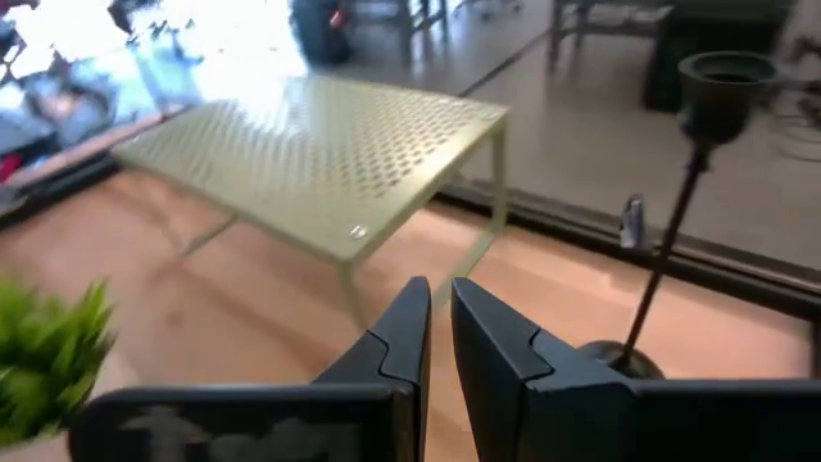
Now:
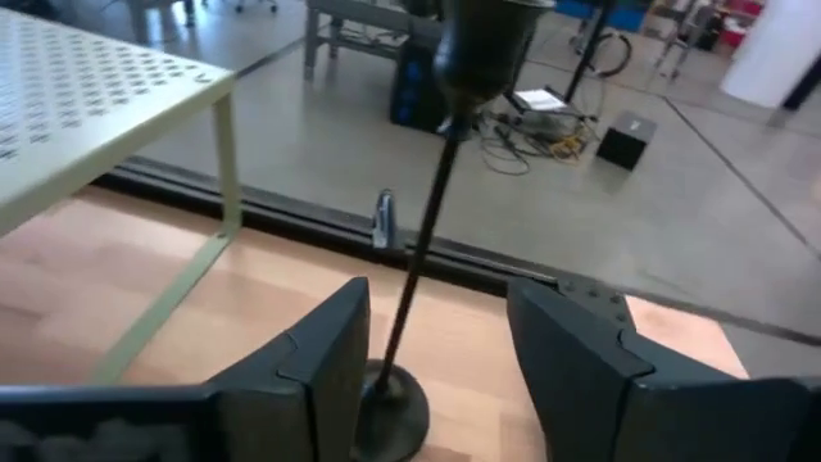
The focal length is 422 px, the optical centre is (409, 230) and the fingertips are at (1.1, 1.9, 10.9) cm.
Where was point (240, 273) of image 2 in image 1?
[506, 262]
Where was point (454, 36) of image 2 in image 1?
[692, 109]
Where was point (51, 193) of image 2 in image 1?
[402, 218]
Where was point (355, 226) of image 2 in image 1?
[604, 227]
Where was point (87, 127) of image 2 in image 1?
[417, 172]
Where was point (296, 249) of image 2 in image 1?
[551, 245]
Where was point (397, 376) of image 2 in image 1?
[637, 357]
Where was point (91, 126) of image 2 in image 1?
[418, 171]
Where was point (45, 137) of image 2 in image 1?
[396, 182]
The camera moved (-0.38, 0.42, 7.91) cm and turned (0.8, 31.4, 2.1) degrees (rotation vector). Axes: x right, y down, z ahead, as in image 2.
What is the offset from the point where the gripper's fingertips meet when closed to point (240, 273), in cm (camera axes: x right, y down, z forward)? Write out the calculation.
Same point in image 1: (506, 262)
Lens distortion: small
Corrected for the turn = (506, 262) rotated by (-0.8, -31.4, -2.1) degrees = (269, 270)
Disparity in x = 269 − 240 = 29 px
Pixels from centre = 269 − 409 = -140 px
Depth = (focal length × move right − pixels from centre × move ahead) ÷ disparity = (422 × (-0.38) − (-140) × 7.91) ÷ 29 = (-160.36 − (-1107.4)) ÷ 29 = 947.04 ÷ 29 = 32.7 cm
Right of the camera = (x − centre x) × depth ÷ focal length = (240 − 409) × 32.7 ÷ 422 = -13.1 cm
Down from the camera = (y − centre y) × depth ÷ focal length = (273 − 230) × 32.7 ÷ 422 = 3.3 cm
Offset = (right, down, depth) − fingertips = (-13.1, 3.3, 32.7) − (1.1, 1.9, 10.9) = (-14.2, 1.4, 21.8) cm
Between the fingers? no
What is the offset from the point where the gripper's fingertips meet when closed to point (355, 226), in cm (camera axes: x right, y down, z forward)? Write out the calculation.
Same point in image 1: (604, 227)
Lens distortion: small
Corrected for the turn = (604, 227) rotated by (-0.8, -31.4, -2.1) degrees = (360, 231)
Disparity in x = 360 − 355 = 5 px, too small to triangulate
Depth ≈ 37.0 cm
Right of the camera = (x − centre x) × depth ÷ focal length = (355 − 409) × 37.0 ÷ 422 = -4.7 cm
Down from the camera = (y − centre y) × depth ÷ focal length = (226 − 230) × 37.0 ÷ 422 = -0.4 cm
Offset = (right, down, depth) − fingertips = (-4.7, -0.4, 37.0) − (1.1, 1.9, 10.9) = (-5.8, -2.3, 26.1) cm
Between the fingers? no
